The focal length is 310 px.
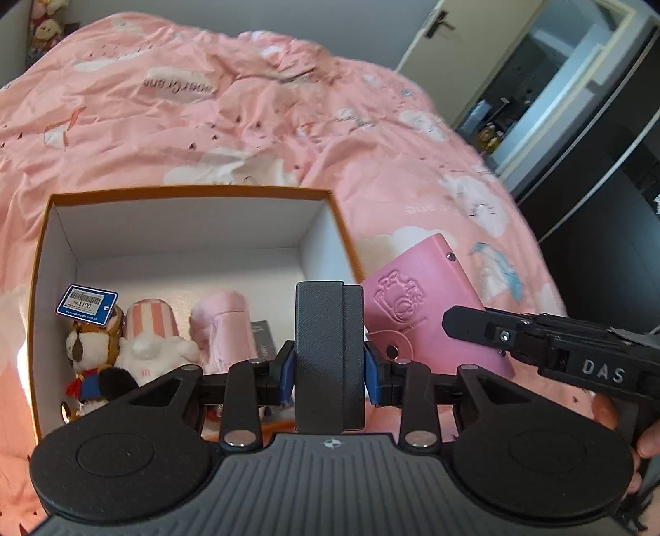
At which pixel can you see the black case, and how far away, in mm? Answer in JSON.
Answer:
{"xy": [326, 330], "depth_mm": 137}

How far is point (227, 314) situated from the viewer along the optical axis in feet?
0.78

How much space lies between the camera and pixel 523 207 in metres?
1.84

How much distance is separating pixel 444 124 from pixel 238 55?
0.85 m

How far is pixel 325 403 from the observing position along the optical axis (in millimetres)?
127

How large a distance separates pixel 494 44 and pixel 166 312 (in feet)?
8.77

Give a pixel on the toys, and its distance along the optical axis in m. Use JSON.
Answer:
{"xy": [124, 351], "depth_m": 0.210}

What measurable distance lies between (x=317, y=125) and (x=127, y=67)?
0.46 metres

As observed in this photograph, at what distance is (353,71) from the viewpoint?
103.4 centimetres

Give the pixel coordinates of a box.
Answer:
[45, 256]

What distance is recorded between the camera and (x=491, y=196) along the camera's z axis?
62.3 centimetres

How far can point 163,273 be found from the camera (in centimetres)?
31.8

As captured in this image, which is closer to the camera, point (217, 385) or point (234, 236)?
point (217, 385)

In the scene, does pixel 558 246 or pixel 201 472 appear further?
pixel 558 246

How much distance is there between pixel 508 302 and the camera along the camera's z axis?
0.36 metres

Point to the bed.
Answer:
(12, 371)

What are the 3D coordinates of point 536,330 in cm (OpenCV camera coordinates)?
(9.9, 2.7, 12.4)

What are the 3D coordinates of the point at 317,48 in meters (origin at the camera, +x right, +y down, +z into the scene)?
(-0.054, -0.843, 0.913)

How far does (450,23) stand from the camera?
1469 millimetres

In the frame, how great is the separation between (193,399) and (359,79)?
124.1 centimetres

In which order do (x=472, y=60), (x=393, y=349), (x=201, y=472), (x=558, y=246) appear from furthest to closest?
(x=472, y=60) > (x=558, y=246) > (x=393, y=349) > (x=201, y=472)
